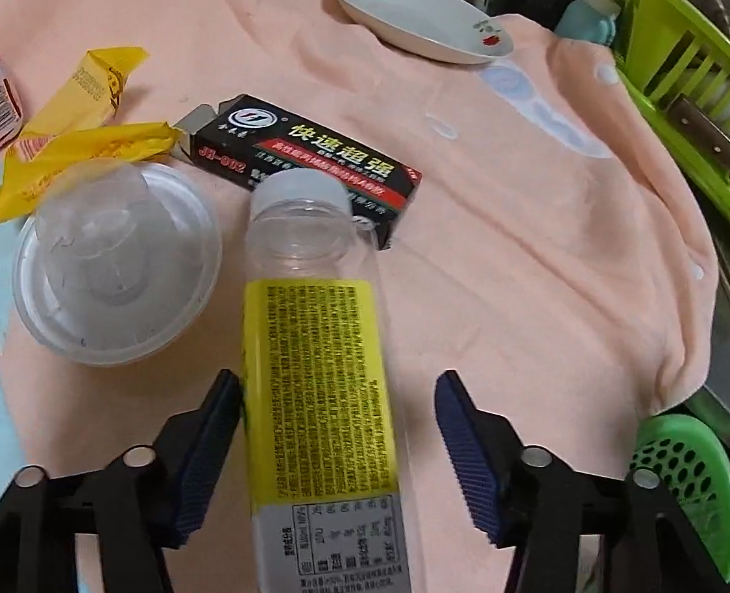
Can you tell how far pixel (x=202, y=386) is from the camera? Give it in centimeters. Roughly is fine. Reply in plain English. Along the camera's viewing axis, pixel (x=202, y=386) is 14 centimeters out.
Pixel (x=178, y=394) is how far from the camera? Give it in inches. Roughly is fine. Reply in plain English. From the viewpoint of this photo, pixel (x=178, y=394) is 5 inches away.
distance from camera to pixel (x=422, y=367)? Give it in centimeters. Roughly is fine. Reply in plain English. In camera coordinates, pixel (x=422, y=367) has a depth of 16 centimeters.
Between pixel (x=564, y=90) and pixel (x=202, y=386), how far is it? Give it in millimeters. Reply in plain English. The 3D distance between pixel (x=202, y=386) and pixel (x=564, y=90) comes to 413 millimeters.
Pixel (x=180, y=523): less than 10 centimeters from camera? Yes.
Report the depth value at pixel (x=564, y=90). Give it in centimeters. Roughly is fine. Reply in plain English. The camera is separated from pixel (x=564, y=90) by 34 centimeters.
